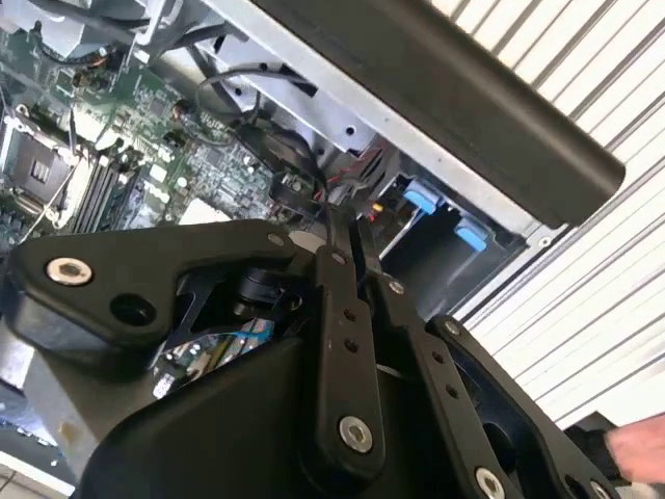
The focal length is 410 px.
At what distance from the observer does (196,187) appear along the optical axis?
36.6 centimetres

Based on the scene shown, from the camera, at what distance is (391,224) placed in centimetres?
20.8

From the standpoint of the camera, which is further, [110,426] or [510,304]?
[510,304]

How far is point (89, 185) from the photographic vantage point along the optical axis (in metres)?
0.370

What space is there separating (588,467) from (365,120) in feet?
0.449

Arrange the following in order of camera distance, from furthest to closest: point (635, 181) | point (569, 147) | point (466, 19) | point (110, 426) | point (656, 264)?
1. point (656, 264)
2. point (635, 181)
3. point (466, 19)
4. point (569, 147)
5. point (110, 426)

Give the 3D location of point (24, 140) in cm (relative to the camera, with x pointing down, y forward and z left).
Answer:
(-9.7, 36.9, 27.8)

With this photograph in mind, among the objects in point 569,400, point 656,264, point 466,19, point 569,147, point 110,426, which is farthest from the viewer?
point 569,400

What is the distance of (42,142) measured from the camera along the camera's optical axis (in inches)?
14.45

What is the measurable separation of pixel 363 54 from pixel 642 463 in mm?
685

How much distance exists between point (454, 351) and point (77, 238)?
0.301ft

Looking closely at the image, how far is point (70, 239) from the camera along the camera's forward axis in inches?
2.97

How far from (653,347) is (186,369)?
48.0 centimetres

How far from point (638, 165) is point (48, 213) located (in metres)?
0.527

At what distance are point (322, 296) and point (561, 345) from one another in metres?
0.396

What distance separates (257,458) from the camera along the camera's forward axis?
2.43 inches

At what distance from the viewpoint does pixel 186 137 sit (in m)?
0.346

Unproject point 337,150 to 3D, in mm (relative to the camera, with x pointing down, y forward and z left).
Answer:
(-81, 341, -5)

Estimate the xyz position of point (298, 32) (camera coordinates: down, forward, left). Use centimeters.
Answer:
(-8.4, 15.9, 1.3)

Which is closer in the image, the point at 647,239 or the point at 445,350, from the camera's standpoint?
the point at 445,350

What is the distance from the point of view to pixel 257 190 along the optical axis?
0.356m

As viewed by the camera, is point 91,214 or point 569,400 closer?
point 91,214

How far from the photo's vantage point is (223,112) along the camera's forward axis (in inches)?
13.36
